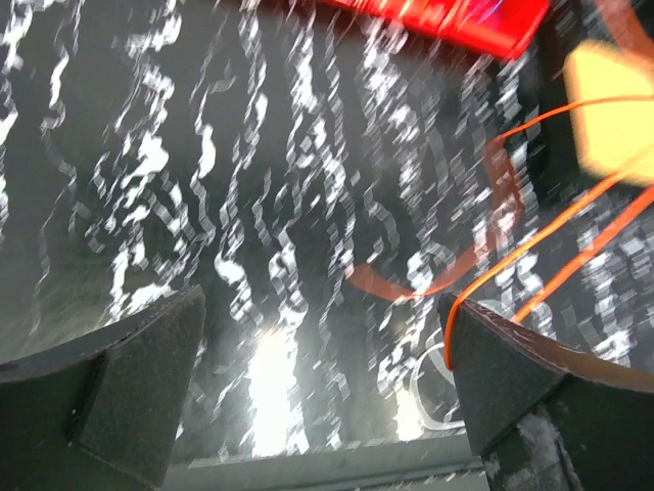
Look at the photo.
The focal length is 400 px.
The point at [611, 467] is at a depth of 65 millimeters.
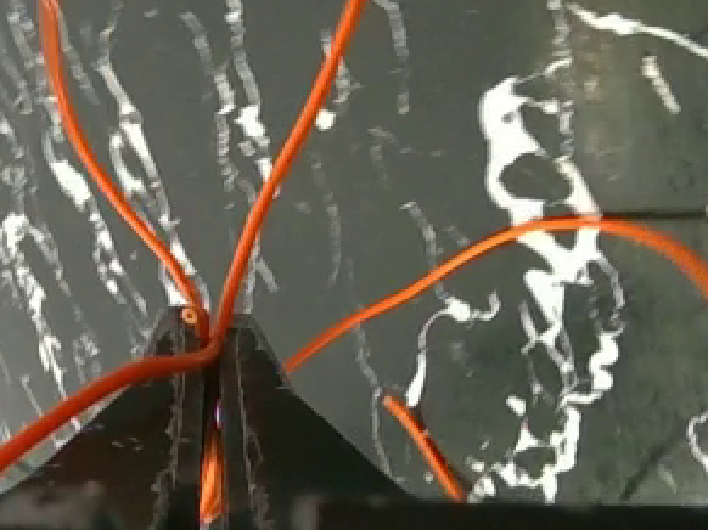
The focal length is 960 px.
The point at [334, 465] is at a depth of 89 millimeters.
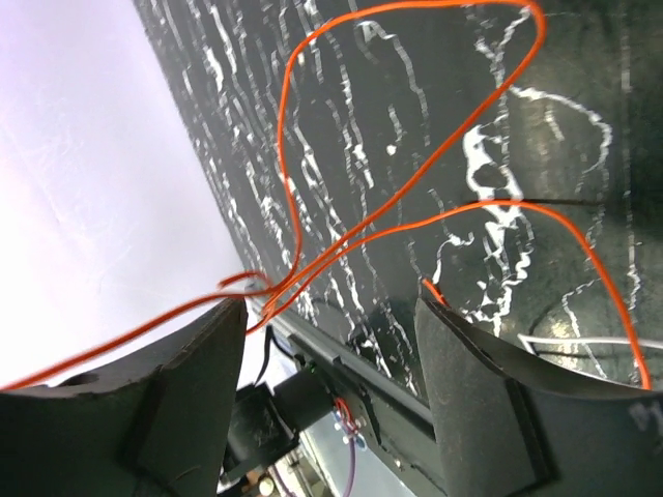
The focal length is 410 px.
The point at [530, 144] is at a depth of 145 millimeters.
